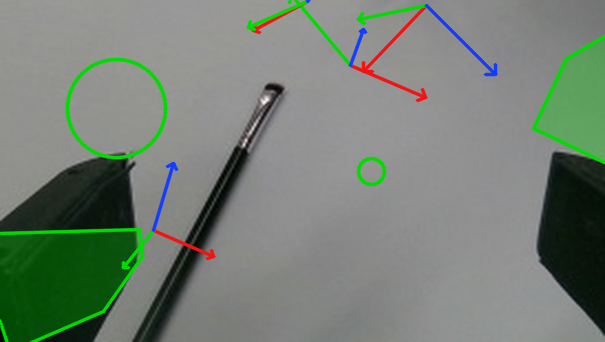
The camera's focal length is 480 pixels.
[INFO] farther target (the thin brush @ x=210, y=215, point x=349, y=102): point x=349, y=102
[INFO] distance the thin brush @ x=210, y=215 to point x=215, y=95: 7.6 cm
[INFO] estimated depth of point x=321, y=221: 20.7 cm
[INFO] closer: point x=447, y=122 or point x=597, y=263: point x=597, y=263
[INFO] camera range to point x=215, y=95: 25.3 cm
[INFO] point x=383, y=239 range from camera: 20.2 cm
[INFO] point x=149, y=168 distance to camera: 22.5 cm
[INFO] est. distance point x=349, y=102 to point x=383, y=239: 7.9 cm
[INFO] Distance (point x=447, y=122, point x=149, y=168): 14.7 cm
